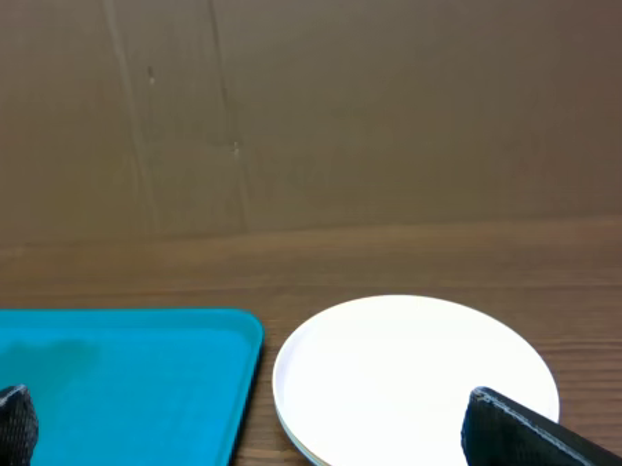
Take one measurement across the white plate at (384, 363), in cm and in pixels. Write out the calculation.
Physical size ≈ 17.8 cm
Edges: (275, 394), (556, 394)
Apparent size = 556 − 275 = 281 px
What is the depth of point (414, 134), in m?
0.55
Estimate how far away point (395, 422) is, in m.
0.30
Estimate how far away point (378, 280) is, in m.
0.48
